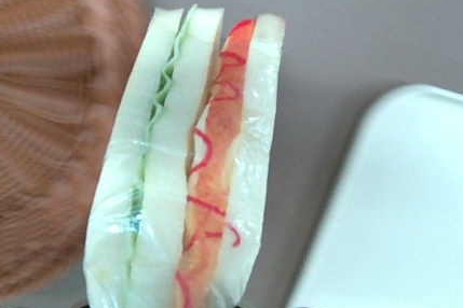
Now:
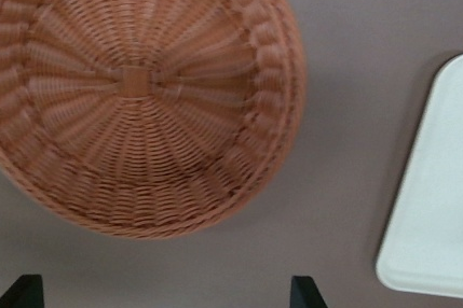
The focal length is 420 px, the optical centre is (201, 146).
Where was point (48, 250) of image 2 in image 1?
out of view
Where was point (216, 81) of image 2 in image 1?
[34, 79]
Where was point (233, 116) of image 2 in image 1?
[61, 136]
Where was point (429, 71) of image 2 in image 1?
[353, 104]
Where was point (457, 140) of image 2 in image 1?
[383, 206]
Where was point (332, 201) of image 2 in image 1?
hidden
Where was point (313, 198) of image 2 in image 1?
hidden
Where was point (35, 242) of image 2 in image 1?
out of view
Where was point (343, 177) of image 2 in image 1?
hidden
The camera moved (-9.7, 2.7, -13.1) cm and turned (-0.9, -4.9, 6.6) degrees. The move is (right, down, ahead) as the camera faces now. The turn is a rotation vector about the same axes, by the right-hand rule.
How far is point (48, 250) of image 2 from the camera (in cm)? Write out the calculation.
Match in image 1: out of view, so can't triangulate
Depth by eye ≈ 48.1 cm
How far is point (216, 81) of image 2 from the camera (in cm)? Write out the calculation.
Match in image 1: (34, 79)
Lens distortion: small
With the camera's turn undone = (34, 79) rotated by (0.9, 4.9, -6.6) degrees = (67, 91)
Shift in x = 67 - 216 = -149 px
Pixels from centre = 67 - 201 = -134 px
Depth = (focal length × move right - pixels from centre × move ahead) / shift = (420 × (-9.7) - (-134) × (-13.1)) / (-149) = (-4074 - 1755.4) / (-149) = -5829.4 / (-149) = 39.1 cm
